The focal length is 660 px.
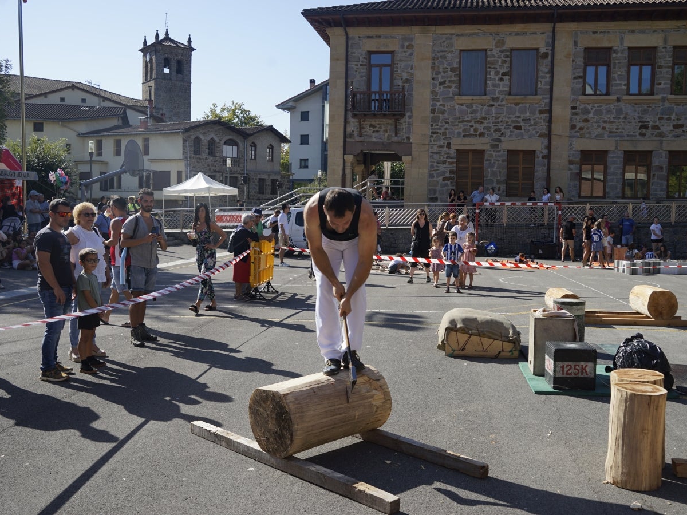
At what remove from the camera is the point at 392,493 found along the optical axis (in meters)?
4.67

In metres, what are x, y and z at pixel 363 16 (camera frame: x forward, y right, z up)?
(28.22, 0.84, 10.28)

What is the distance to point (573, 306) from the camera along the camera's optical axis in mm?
9098

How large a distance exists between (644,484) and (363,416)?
2.10 metres

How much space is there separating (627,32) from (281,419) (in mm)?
27862

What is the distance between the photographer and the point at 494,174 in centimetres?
2871

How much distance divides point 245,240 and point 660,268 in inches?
552

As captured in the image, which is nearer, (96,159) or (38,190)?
(38,190)

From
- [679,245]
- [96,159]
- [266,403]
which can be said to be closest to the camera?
[266,403]

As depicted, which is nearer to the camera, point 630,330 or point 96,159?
point 630,330

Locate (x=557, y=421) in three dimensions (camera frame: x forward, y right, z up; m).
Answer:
(6.21, 2.01, -1.54)

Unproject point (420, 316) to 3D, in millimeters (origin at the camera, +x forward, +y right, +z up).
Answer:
(12058, 1406, -1081)

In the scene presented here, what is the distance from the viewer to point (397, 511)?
4311 millimetres

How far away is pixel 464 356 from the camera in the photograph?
29.0 feet

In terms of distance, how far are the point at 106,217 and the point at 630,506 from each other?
15.8 meters

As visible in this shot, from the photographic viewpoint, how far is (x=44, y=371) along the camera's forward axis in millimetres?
7348

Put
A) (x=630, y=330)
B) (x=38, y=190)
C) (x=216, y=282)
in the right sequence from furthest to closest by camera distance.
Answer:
(x=38, y=190) → (x=216, y=282) → (x=630, y=330)

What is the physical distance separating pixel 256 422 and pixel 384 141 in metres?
25.0

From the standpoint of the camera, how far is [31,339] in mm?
9617

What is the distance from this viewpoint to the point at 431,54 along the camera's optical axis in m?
28.5

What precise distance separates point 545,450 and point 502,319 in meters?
3.57

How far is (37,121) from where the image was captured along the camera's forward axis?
2350 inches

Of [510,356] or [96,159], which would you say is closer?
[510,356]
